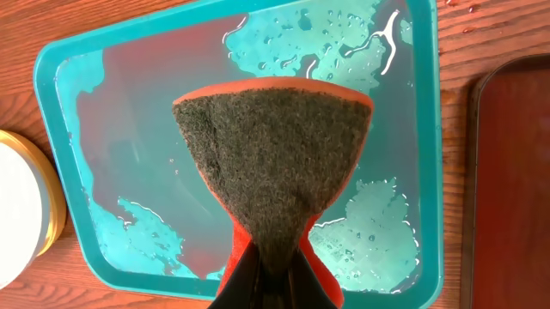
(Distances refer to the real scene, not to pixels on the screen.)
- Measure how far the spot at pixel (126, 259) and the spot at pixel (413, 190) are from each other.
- 14 in
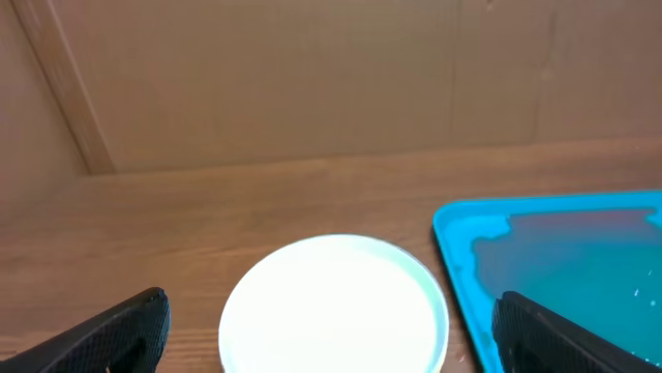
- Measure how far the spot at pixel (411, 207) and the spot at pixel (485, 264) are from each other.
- 5 in
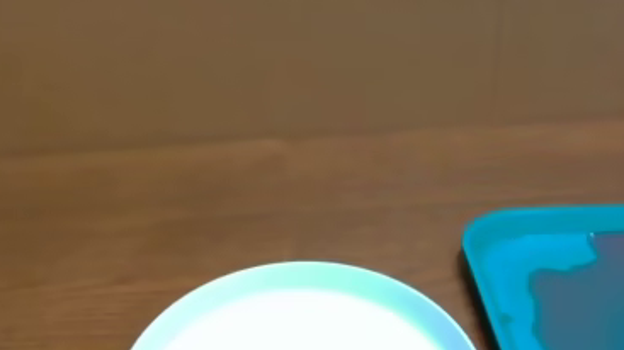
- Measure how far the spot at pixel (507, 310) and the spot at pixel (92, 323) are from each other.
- 11 in
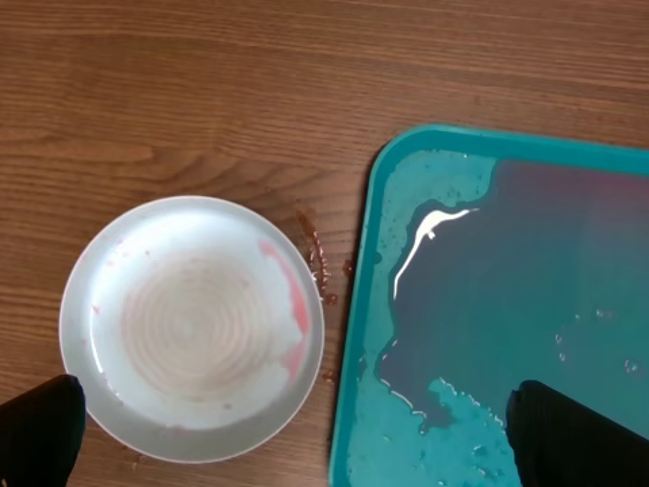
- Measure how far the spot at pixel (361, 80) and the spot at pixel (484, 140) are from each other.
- 4 in
